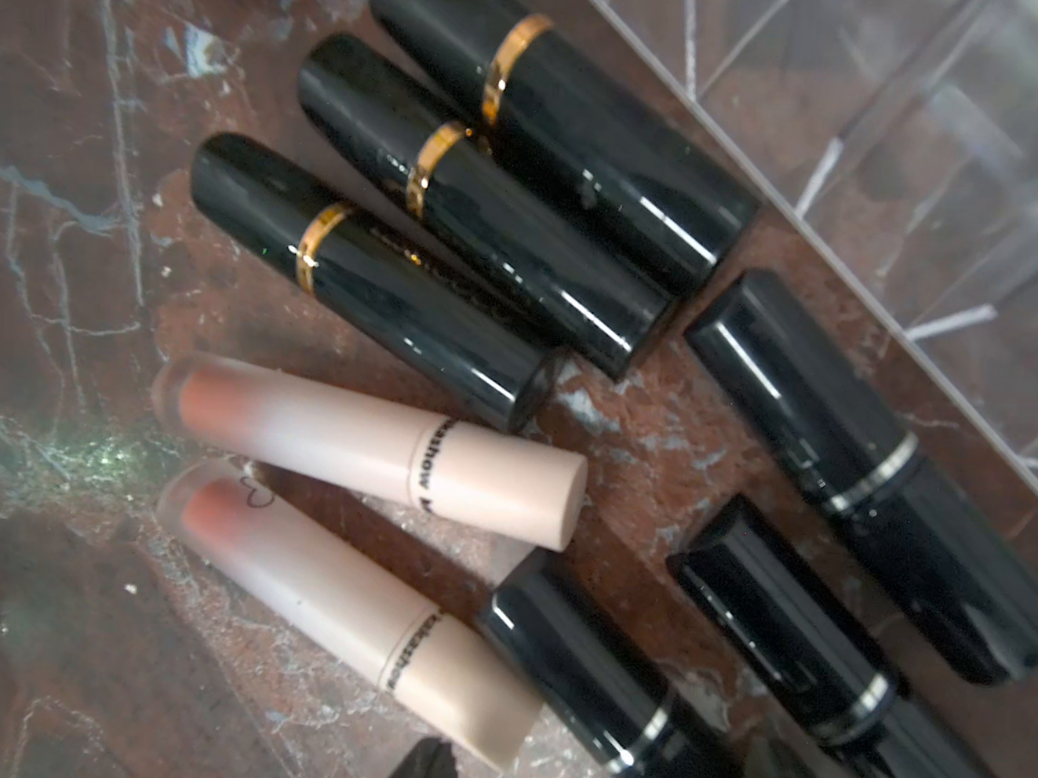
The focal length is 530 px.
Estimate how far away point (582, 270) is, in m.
0.092
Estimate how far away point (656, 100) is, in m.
0.103
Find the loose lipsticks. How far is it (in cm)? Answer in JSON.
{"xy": [483, 205], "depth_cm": 9.3}
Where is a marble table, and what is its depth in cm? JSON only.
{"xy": [24, 718], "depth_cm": 15.0}
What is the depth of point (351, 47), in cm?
9.8
